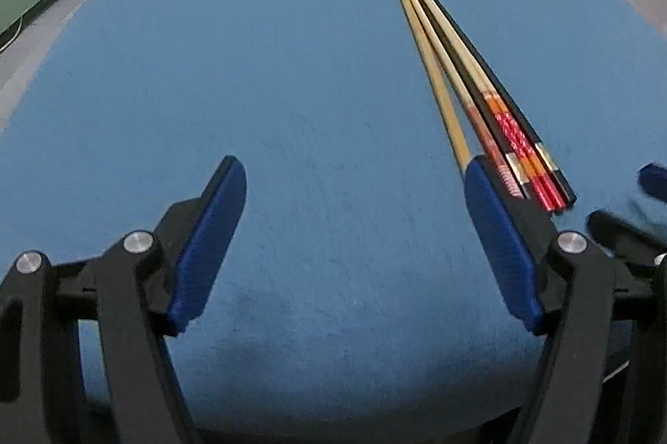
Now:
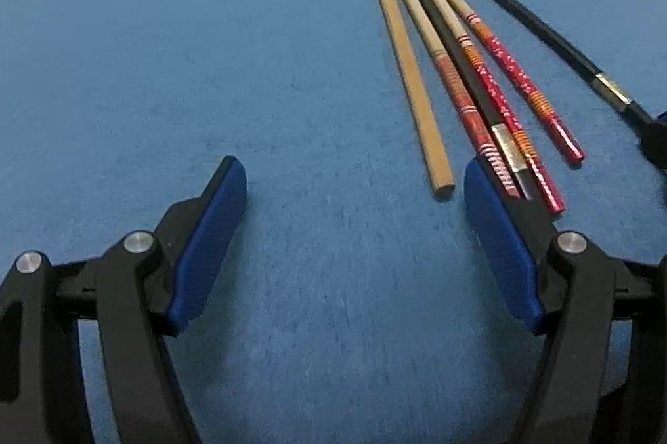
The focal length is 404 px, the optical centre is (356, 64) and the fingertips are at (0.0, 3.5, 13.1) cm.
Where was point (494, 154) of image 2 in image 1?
[506, 173]
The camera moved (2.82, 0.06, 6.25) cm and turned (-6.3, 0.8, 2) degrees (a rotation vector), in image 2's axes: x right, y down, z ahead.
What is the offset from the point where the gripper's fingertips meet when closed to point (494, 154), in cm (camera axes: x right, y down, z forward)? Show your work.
In image 1: (506, 173)
Lens distortion: too large to triangulate
Estimated depth ≈ 13.2 cm
Right of the camera ≈ 4.8 cm
Down from the camera ≈ 3.1 cm
From the fingertips = (right, down, depth) − fingertips = (4.8, 3.1, 13.2) − (0.0, 3.5, 13.1) = (4.8, -0.4, 0.1) cm
Between the fingers? maybe
